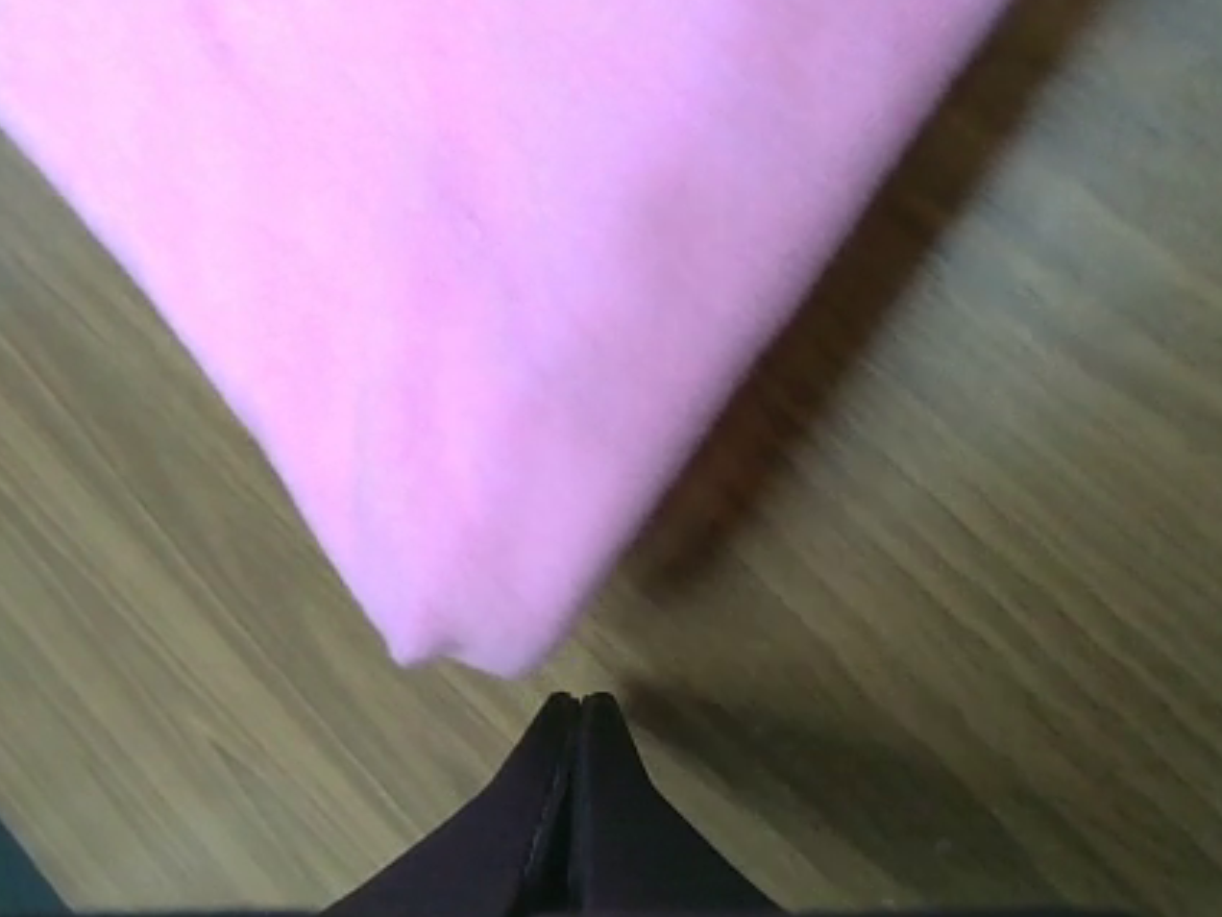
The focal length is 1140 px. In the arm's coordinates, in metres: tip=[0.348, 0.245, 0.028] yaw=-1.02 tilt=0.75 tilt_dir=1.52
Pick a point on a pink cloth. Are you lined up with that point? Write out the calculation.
Pink cloth: at (474, 162)
Where the gripper would land if lowered vertically: (620, 693)
Gap right in the picture ≈ -0.001 m
Gap up in the picture ≈ 0.071 m
Picture right, in the arm's axes = (cos(yaw), sin(yaw)) = (cos(-1.02), sin(-1.02)) = (0.523, -0.852)
Picture up, in the arm's axes = (-sin(yaw), cos(yaw)) = (0.852, 0.523)
Move = gap right * picture right + gap up * picture up = -0.001 * (0.523, -0.852) + 0.071 * (0.852, 0.523) = (0.060, 0.038) m
Goal = tip + move = (0.348, 0.245) + (0.060, 0.038) = (0.408, 0.283) m
Length of the move = sqrt(0.060^2 + 0.038^2) = 0.071 m
Lined up (within 0.02 m)? 0.071 >= 0.02, so no
